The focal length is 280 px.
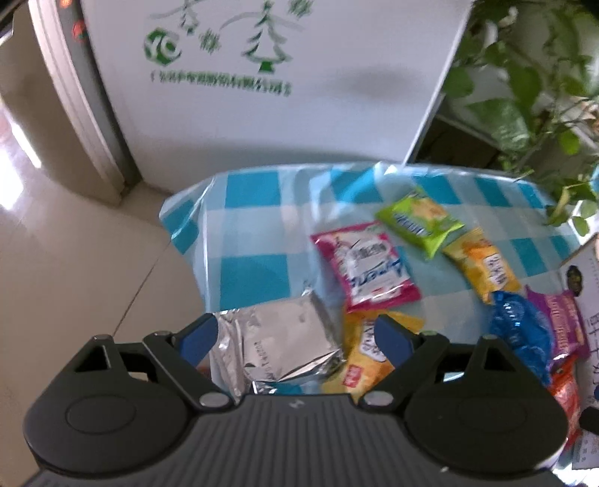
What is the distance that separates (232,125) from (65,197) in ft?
2.076

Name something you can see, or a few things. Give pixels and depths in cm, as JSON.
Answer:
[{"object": "pink-and-white pouch", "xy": [365, 267], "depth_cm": 21.9}, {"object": "glossy yellow packet", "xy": [361, 362], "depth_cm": 17.3}, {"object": "crinkled silver foil packet", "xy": [279, 343], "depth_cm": 16.9}, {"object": "blue-and-white checked plastic cloth", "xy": [255, 232], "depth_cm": 24.8}]

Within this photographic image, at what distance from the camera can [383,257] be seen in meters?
0.226

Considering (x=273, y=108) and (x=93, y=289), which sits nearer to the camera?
(x=273, y=108)

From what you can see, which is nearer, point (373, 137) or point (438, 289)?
point (438, 289)

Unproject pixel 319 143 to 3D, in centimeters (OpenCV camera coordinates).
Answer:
(3.0, -13.7, 33.3)

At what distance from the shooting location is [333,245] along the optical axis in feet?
0.751

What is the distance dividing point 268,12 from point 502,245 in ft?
1.192

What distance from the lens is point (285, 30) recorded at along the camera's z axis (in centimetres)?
21.6

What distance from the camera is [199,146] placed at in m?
0.414

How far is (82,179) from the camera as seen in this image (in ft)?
1.718

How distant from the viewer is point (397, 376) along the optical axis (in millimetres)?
69

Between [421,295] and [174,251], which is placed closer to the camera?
[421,295]

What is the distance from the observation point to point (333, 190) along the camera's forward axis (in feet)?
0.929

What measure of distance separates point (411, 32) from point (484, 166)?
0.677 meters

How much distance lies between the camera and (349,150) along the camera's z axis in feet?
1.067

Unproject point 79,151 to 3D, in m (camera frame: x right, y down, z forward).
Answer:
(-0.452, -0.209, 0.422)

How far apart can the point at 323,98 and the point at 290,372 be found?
0.274 m
